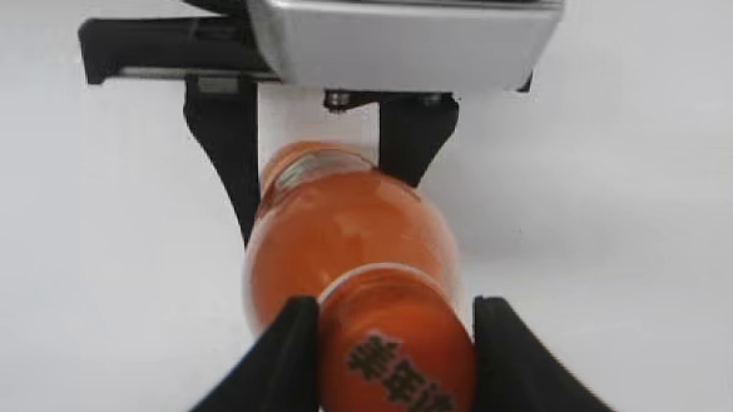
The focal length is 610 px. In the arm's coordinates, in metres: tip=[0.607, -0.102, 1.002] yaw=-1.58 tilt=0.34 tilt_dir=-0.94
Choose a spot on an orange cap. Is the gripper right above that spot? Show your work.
Orange cap: pixel (399, 376)
Where the gripper would land: (397, 349)
Error right in the image ≈ -0.004 m
Error up in the image ≈ 0.003 m
Image right, in the arm's axes = (cos(yaw), sin(yaw)) = (cos(-1.58), sin(-1.58)) = (-0.009, -1.000)
Image up, in the arm's axes = (-sin(yaw), cos(yaw)) = (1.000, -0.009)
Move = error right × image right + error up × image up = -0.004 × (-0.009, -1.000) + 0.003 × (1.000, -0.009) = (0.003, 0.004) m
Goal = tip + move = (0.607, -0.102) + (0.003, 0.004) = (0.610, -0.098) m
Length of the move = √(0.003² + 0.004²) = 0.005 m
Lined up (within 0.02 m)? 0.005 < 0.02, so yes
